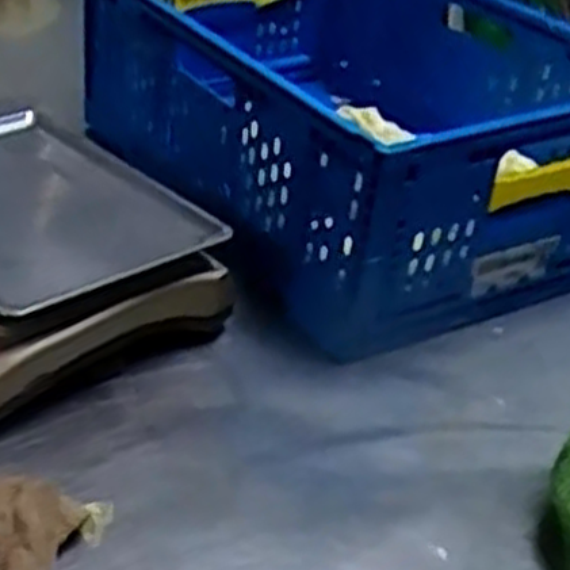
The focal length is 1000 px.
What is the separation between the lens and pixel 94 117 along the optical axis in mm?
1345

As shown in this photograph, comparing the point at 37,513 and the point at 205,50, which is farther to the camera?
the point at 205,50

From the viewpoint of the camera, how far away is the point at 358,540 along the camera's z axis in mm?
760

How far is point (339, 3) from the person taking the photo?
146.8 cm

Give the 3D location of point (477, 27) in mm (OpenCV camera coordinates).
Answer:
(249, -335, 1381)

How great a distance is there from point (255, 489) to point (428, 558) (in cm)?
14.3

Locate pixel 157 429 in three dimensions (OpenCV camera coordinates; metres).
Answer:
(-0.110, 0.126, 0.859)

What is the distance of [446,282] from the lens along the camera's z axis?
38.74 inches

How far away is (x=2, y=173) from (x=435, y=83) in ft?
2.149

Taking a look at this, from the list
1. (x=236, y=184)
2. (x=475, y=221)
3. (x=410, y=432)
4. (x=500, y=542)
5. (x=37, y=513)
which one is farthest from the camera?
(x=236, y=184)

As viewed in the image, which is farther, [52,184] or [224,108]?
[224,108]

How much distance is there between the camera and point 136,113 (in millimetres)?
1277

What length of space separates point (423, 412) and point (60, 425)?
0.322 m

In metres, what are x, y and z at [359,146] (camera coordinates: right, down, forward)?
(0.062, -0.117, 0.882)

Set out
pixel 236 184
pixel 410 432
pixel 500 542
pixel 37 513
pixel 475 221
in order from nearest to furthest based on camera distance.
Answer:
pixel 37 513, pixel 500 542, pixel 410 432, pixel 475 221, pixel 236 184

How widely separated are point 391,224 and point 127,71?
0.526m

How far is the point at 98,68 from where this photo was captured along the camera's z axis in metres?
1.330

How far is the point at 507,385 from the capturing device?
0.971m

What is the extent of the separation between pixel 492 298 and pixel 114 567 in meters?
0.509

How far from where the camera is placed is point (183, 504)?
2.565 feet

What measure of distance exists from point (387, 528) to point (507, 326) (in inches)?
12.92

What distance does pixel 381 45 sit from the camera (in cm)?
144.7
